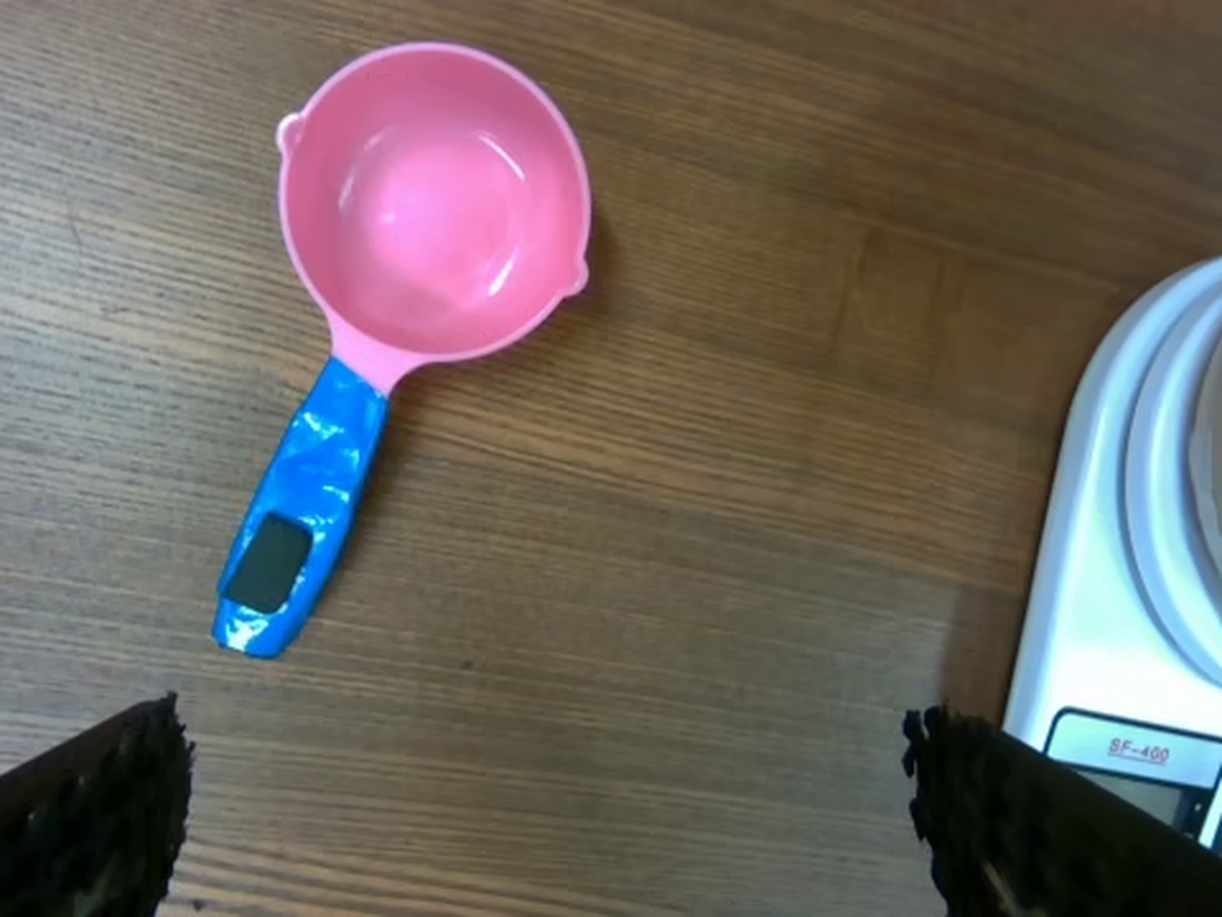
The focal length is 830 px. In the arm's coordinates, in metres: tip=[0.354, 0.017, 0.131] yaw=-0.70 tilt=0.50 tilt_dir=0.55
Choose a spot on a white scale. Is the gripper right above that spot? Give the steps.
White scale: at (1159, 701)
Spot straight below the gripper: (477, 585)
Gap right in the image ≈ 0.211 m
Gap up in the image ≈ -0.036 m
Image right, in the arm's axes = (cos(yaw), sin(yaw)) = (cos(-0.70), sin(-0.70)) = (0.765, -0.644)
Image up, in the arm's axes = (-sin(yaw), cos(yaw)) = (0.644, 0.765)
Move = gap right × image right + gap up × image up = 0.211 × (0.765, -0.644) + (-0.036) × (0.644, 0.765) = (0.138, -0.163) m
New position = tip + move = (0.354, 0.017) + (0.138, -0.163) = (0.492, -0.146) m
Length of the move = √(0.138² + (-0.163)²) = 0.214 m
Lined up (within 0.02 m)? 0.214 ≥ 0.02, so no
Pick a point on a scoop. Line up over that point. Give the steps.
Scoop: at (434, 182)
Spot straight below the gripper: (477, 585)
Gap right in the image ≈ -0.015 m
Gap up in the image ≈ 0.110 m
Image right, in the arm's axes = (cos(yaw), sin(yaw)) = (cos(-0.70), sin(-0.70)) = (0.765, -0.644)
Image up, in the arm's axes = (-sin(yaw), cos(yaw)) = (0.644, 0.765)
Move = gap right × image right + gap up × image up = -0.015 × (0.765, -0.644) + 0.110 × (0.644, 0.765) = (0.059, 0.094) m
New position = tip + move = (0.354, 0.017) + (0.059, 0.094) = (0.413, 0.111) m
Length of the move = √(0.059² + 0.094²) = 0.111 m
Already lined up (within 0.02 m)? 0.111 ≥ 0.02, so no
